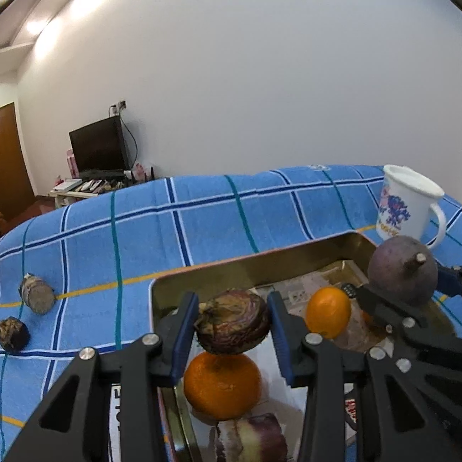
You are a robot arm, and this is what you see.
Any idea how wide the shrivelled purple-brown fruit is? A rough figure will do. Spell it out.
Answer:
four centimetres
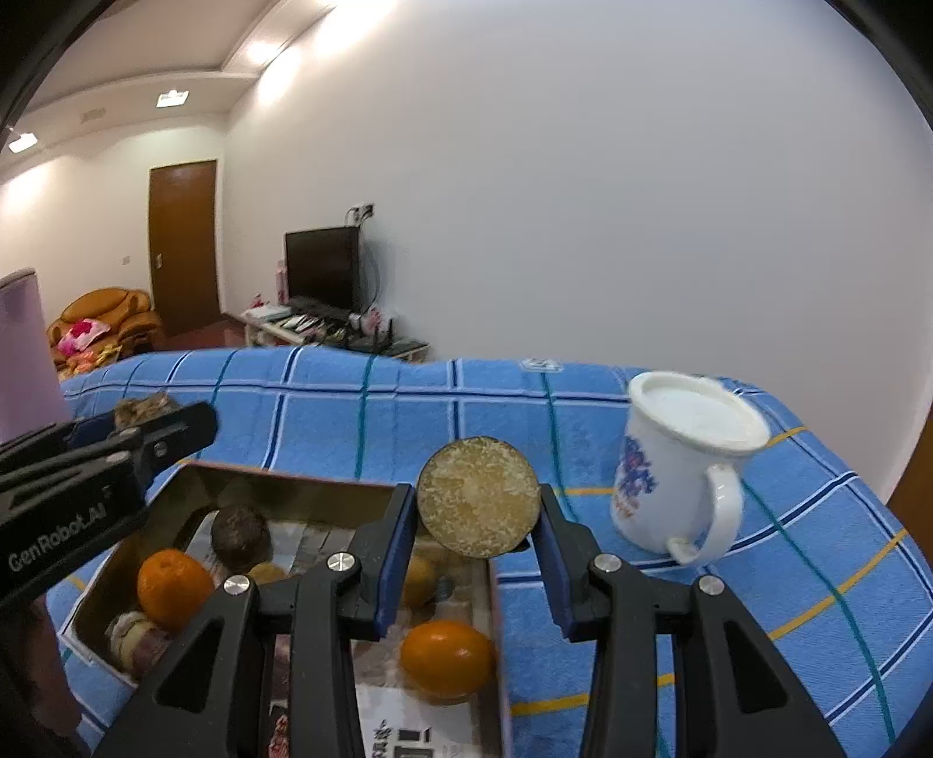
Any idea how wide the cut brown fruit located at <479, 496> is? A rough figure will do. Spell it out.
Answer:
four centimetres
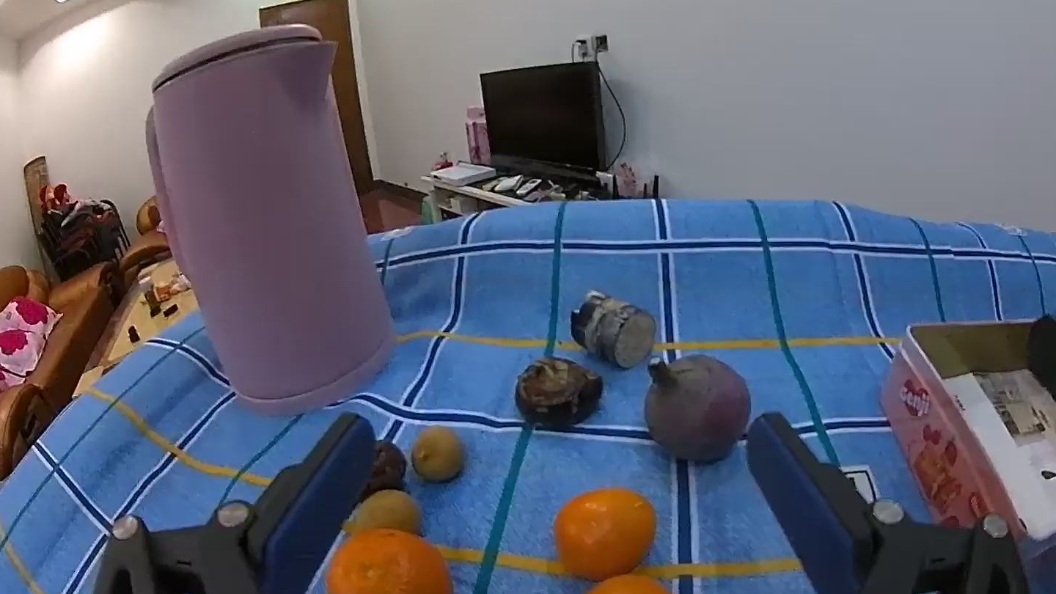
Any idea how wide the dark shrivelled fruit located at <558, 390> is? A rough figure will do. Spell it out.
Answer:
four centimetres
